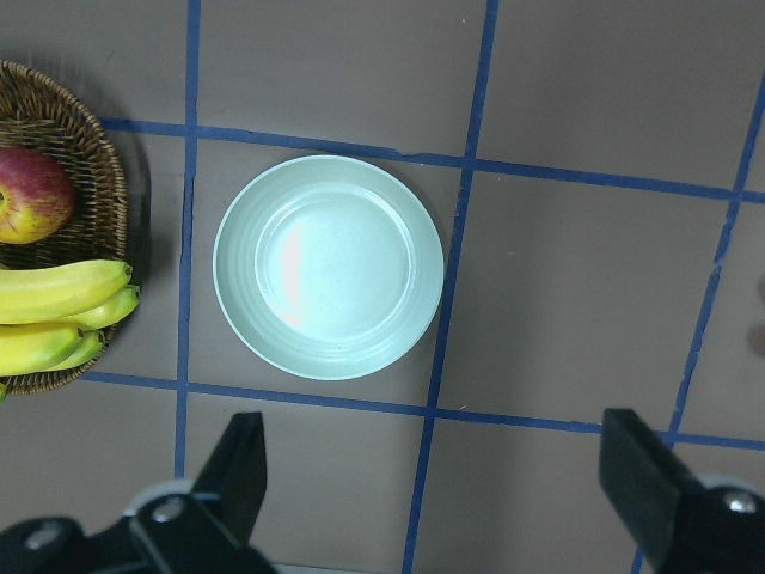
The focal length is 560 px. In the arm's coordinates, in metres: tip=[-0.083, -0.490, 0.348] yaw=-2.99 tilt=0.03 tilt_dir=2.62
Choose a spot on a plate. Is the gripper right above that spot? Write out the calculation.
Plate: pixel (328, 254)
Where the gripper would land: (403, 243)
Gap right in the image ≈ -0.066 m
Gap up in the image ≈ -0.009 m
Image right, in the arm's axes = (cos(yaw), sin(yaw)) = (cos(-2.99), sin(-2.99)) = (-0.989, -0.151)
Image up, in the arm's axes = (-sin(yaw), cos(yaw)) = (0.151, -0.989)
Move = gap right × image right + gap up × image up = -0.066 × (-0.989, -0.151) + (-0.009) × (0.151, -0.989) = (0.064, 0.019) m
Target = tip + move = (-0.083, -0.490) + (0.064, 0.019) = (-0.019, -0.471) m
Length of the move = √(0.064² + 0.019²) = 0.067 m
Lined up (within 0.02 m)? 0.067 ≥ 0.02, so no
